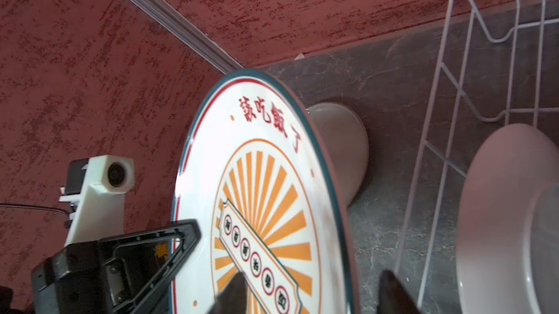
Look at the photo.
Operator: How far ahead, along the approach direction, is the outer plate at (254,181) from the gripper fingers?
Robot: 7.9cm
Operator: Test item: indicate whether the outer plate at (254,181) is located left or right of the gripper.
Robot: Left
